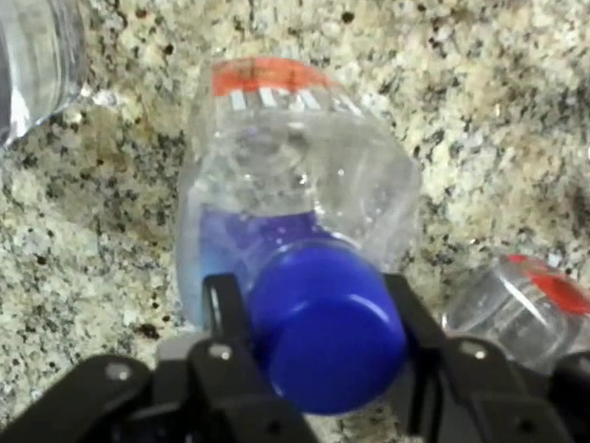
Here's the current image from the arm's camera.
The surface at (83, 375) has a depth from the camera of 11.4 cm.
In camera coordinates, the surface at (285, 278) has a depth of 14.1 cm.
The depth at the surface at (65, 69) is 27.1 cm.
Behind the surface at (216, 397), at a greater camera distance, sits the surface at (225, 37), by 21.2 cm.
The range from the camera to the surface at (180, 137) is 33.4 cm.
